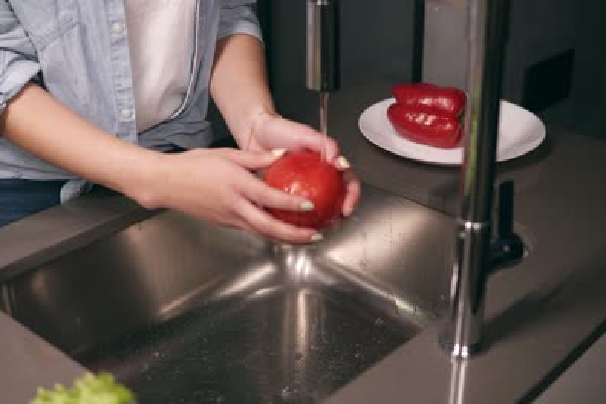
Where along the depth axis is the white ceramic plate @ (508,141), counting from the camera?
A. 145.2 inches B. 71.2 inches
B. 71.2 inches
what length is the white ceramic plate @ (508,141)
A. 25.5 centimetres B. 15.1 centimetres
A. 25.5 centimetres
